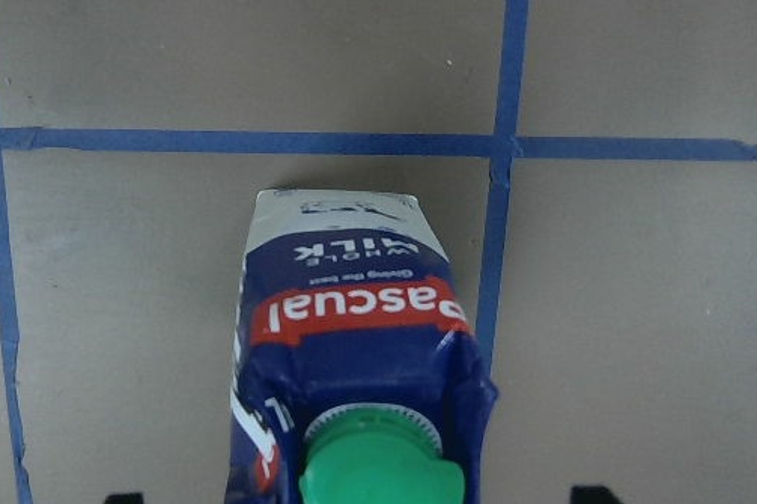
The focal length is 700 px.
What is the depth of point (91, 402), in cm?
36.3
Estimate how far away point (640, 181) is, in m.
0.32
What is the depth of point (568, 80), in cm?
31.1
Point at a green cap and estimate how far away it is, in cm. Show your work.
Pixel: (380, 489)
Endpoints: (307, 460), (460, 503)
Apparent size = sqrt((460 - 307)^2 + (503 - 460)^2) = 159 px
Physical size ≈ 3.5 cm
Depth = focal length * physical size / apparent size = 700 * 3.5 / 159 = 15.4 cm
